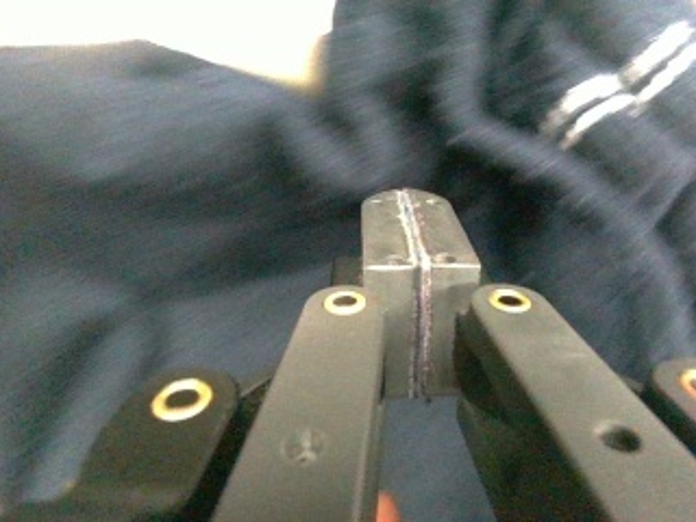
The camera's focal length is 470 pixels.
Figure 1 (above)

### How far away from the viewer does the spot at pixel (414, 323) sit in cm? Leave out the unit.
9.4

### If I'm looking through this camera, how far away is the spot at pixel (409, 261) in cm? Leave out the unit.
9.2

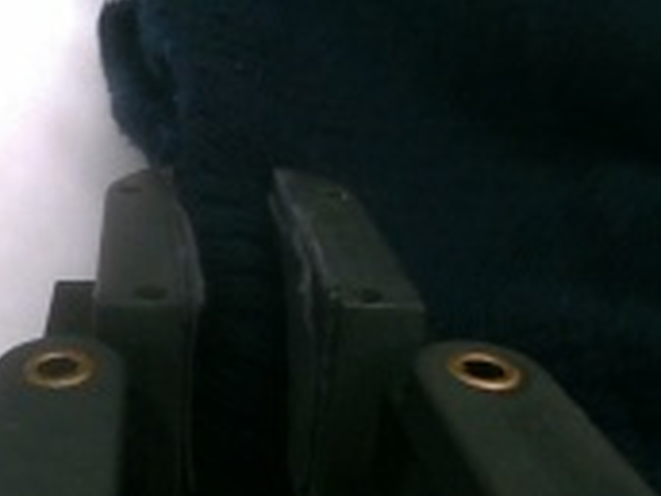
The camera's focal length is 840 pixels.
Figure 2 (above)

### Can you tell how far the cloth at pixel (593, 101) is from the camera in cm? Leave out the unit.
19.2

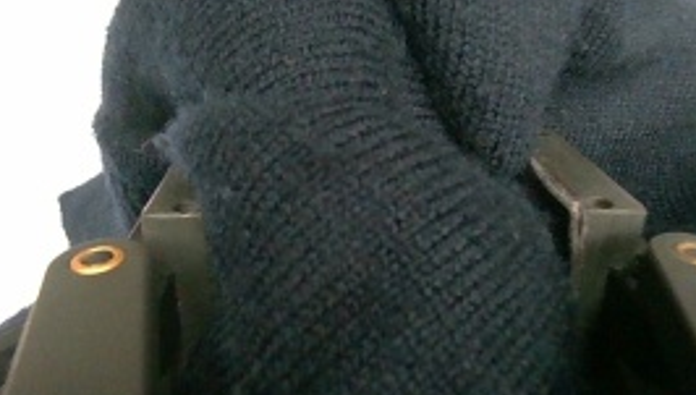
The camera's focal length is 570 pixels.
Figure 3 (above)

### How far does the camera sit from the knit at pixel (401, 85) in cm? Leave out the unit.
8.3

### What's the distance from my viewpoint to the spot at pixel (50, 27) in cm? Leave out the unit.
26.1

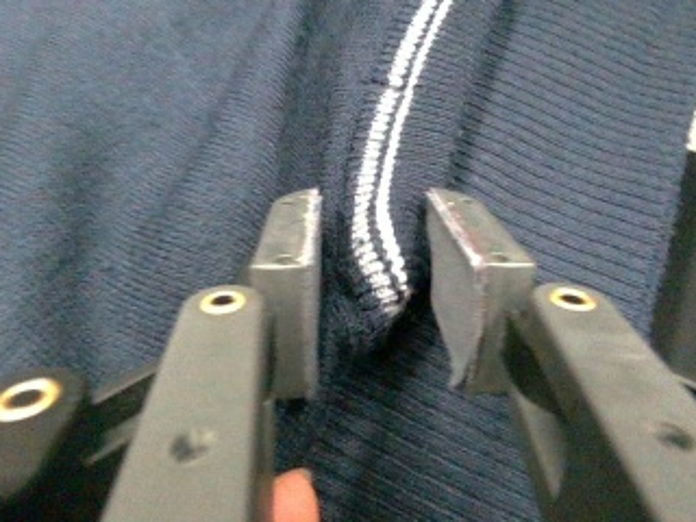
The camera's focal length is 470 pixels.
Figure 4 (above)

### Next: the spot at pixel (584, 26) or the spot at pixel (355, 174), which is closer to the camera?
spot at pixel (355, 174)

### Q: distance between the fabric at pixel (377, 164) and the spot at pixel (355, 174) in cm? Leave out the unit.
0.6

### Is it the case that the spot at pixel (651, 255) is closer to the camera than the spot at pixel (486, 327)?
no

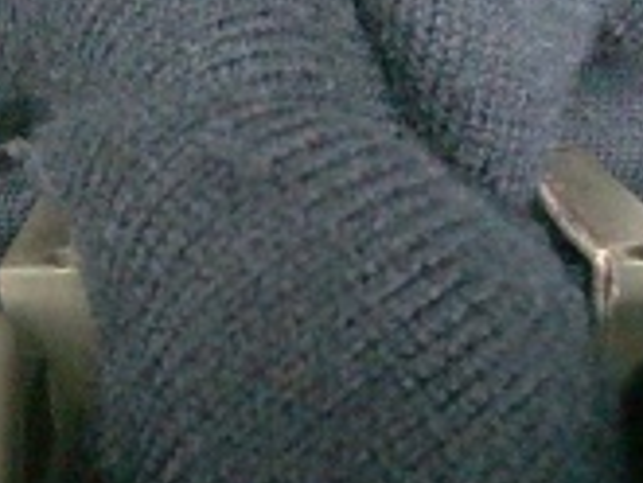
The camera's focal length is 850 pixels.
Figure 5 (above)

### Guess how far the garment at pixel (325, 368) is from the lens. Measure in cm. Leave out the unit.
6.8

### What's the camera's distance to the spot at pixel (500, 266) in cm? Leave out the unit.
7.2

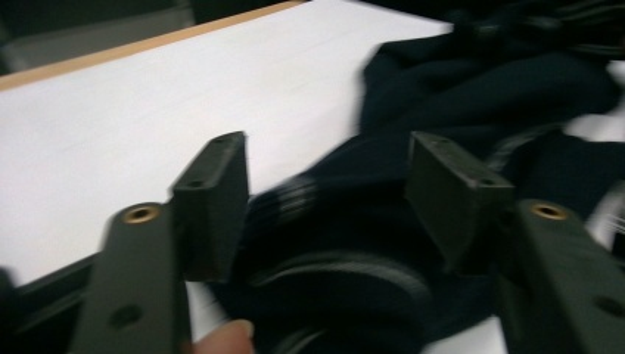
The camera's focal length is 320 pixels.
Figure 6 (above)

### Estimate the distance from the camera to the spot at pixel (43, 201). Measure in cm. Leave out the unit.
21.3

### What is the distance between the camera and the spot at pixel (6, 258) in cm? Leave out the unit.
18.0

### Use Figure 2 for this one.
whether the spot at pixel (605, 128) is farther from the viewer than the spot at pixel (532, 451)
yes

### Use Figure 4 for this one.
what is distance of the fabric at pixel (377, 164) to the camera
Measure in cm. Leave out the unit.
11.9

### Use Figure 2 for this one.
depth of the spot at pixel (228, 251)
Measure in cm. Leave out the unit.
9.6

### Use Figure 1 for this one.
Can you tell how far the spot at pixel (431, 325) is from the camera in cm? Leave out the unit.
9.3

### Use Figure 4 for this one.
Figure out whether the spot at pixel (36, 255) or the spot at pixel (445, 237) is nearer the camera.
spot at pixel (445, 237)

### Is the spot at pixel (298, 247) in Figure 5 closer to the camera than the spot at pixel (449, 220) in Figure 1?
yes

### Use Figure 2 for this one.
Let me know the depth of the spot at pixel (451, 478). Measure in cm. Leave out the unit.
6.8

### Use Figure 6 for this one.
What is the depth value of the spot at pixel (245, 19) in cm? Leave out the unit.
54.1

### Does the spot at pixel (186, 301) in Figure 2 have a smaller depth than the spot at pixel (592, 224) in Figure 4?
yes

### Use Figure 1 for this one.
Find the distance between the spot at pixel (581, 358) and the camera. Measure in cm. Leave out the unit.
6.6

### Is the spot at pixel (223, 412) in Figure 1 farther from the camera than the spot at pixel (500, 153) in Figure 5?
no

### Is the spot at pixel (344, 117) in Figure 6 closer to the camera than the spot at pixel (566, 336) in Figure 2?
no

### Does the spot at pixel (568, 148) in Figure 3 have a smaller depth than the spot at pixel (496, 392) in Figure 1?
no

